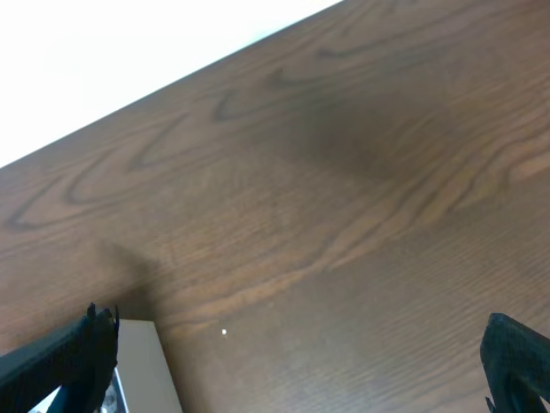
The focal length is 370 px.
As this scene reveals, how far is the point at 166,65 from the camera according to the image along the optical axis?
540 millimetres

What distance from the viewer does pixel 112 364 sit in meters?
0.099

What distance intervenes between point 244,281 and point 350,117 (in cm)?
24.2

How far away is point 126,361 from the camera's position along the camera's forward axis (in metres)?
0.364

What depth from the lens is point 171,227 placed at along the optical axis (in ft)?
1.578

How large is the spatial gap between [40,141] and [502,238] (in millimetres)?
640

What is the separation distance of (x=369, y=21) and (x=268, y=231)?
32.9 cm

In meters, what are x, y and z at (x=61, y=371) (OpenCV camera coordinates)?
(-0.044, 0.034, 0.079)

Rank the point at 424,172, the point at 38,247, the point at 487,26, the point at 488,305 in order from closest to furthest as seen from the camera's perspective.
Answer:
the point at 488,305 < the point at 424,172 < the point at 487,26 < the point at 38,247

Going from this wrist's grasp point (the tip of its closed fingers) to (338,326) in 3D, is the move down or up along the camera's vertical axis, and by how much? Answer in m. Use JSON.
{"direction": "down", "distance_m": 0.093}

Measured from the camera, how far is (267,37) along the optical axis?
54.7cm

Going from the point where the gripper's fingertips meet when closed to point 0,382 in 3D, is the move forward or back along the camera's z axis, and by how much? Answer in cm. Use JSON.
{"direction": "back", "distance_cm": 2.7}

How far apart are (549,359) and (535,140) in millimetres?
430

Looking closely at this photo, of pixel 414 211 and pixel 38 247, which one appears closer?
pixel 414 211

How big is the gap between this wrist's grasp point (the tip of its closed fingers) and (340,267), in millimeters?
326

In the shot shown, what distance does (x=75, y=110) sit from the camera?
0.552 metres

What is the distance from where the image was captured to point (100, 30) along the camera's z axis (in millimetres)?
469

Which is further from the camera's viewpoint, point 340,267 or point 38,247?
point 38,247

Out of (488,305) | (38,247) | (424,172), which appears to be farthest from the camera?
(38,247)

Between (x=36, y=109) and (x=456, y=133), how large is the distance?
1.828ft

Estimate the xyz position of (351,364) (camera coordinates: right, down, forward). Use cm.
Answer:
(7.9, 16.2, 37.7)

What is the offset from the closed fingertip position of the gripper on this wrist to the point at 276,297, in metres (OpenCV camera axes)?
(-0.003, 0.068, 0.324)

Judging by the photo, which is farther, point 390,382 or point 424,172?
point 424,172

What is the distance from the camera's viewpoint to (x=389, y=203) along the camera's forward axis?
0.422m

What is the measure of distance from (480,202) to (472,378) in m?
0.181

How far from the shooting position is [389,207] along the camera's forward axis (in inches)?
16.54

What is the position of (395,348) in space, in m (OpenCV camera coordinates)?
(0.124, 0.145, 0.372)
